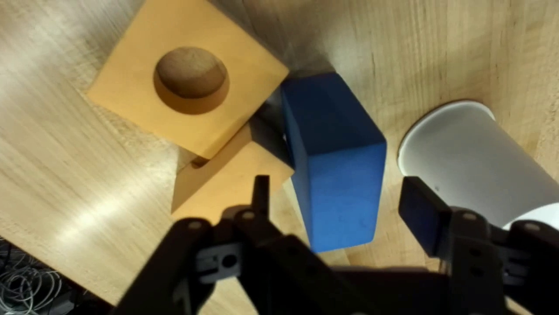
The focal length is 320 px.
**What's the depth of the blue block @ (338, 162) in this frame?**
approximately 5.9 inches

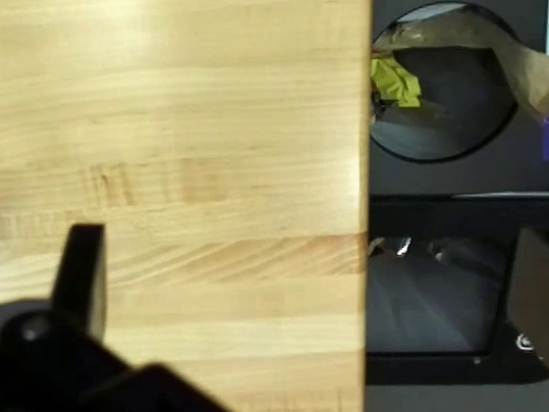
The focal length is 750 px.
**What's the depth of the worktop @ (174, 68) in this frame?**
approximately 14.8 inches

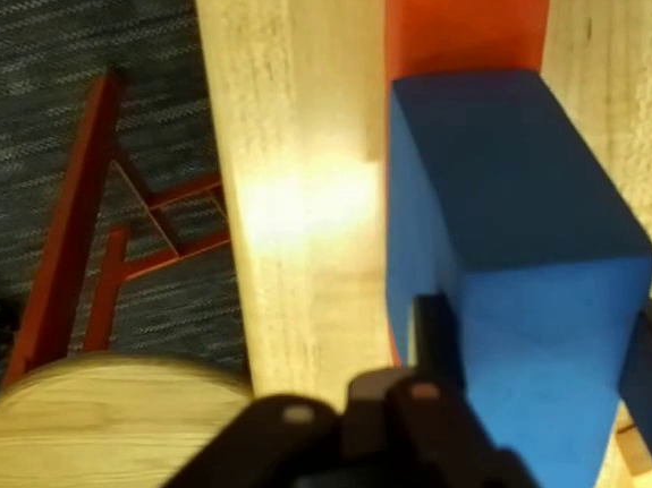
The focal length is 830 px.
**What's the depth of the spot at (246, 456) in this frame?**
approximately 4.2 inches

